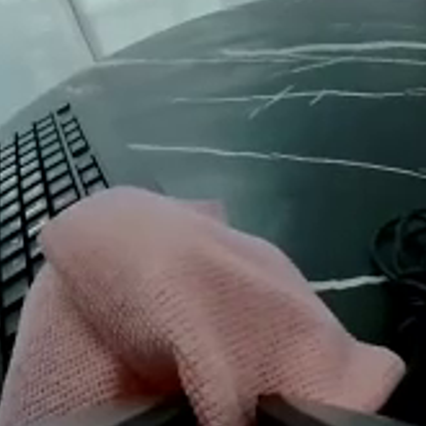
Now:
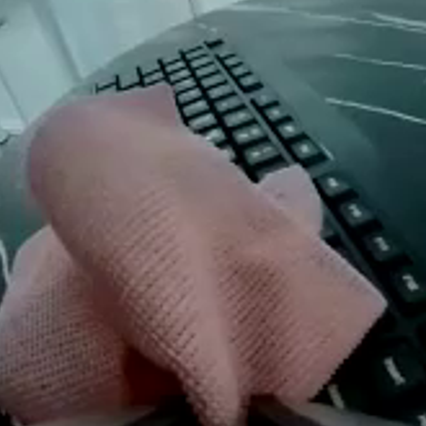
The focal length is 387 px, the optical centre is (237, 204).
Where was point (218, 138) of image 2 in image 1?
[42, 206]
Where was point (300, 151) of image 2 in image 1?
hidden
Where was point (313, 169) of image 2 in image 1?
hidden
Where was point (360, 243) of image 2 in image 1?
hidden
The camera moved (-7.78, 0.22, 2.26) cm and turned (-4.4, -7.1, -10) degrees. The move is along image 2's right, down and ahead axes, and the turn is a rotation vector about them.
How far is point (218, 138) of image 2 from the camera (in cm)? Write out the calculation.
Match in image 1: (42, 206)
Lens distortion: too large to triangulate
Estimated depth ≈ 20.9 cm
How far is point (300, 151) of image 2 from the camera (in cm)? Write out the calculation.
Match in image 1: hidden, so can't triangulate
Estimated depth ≈ 18.5 cm
